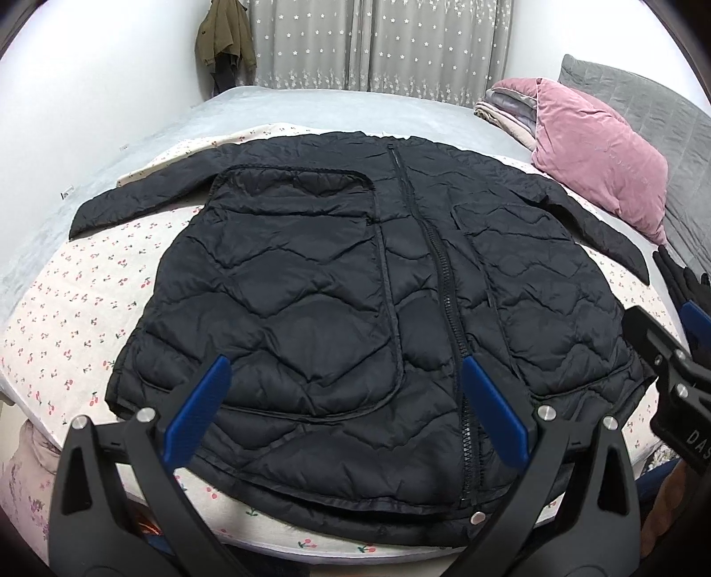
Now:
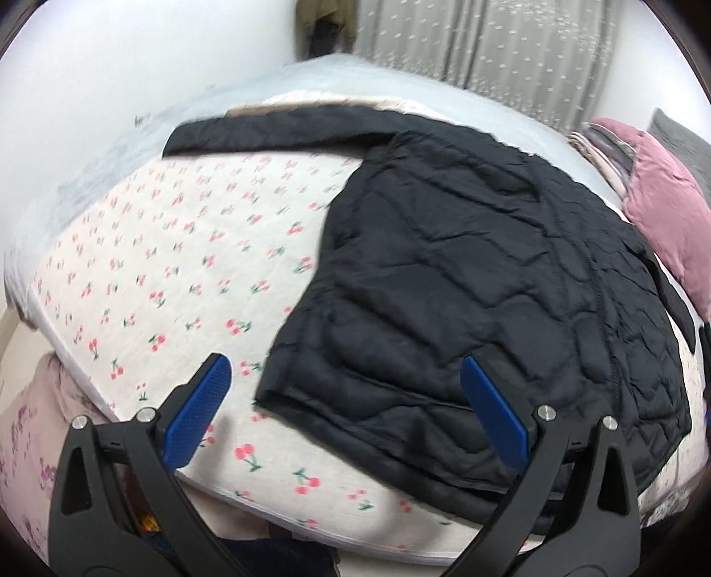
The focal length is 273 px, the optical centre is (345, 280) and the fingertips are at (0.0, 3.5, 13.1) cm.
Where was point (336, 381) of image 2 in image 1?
[141, 392]
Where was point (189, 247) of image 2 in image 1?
[83, 314]
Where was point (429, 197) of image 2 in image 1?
[238, 226]
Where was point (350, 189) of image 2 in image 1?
[175, 240]
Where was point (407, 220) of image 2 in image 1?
[211, 254]
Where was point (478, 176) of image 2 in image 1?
[297, 187]
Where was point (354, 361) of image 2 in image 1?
[149, 376]
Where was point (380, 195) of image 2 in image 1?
[192, 239]
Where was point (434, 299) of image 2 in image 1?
[205, 321]
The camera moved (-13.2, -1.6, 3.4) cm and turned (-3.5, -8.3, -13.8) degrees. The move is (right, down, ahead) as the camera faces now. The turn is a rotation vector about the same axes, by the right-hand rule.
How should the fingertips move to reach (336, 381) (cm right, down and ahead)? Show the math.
Same point in image 1: (141, 392)
Lens distortion: too large to triangulate
Estimated depth ≈ 13.3 cm
Right of the camera ≈ -0.4 cm
Down from the camera ≈ 5.2 cm
Offset = (right, down, depth) - fingertips = (-0.4, 5.2, 13.3) - (0.0, 3.5, 13.1) = (-0.4, 1.7, 0.2) cm
Is that point where the fingertips would close? maybe
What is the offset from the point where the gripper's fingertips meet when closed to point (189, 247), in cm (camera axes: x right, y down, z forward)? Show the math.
Same point in image 1: (83, 314)
Lens distortion: too large to triangulate
Estimated depth ≈ 20.6 cm
Right of the camera ≈ -13.4 cm
Down from the camera ≈ -2.9 cm
Offset = (right, down, depth) - fingertips = (-13.4, -2.9, 20.6) - (0.0, 3.5, 13.1) = (-13.4, -6.4, 7.5) cm
Is that point where the fingertips would close? no
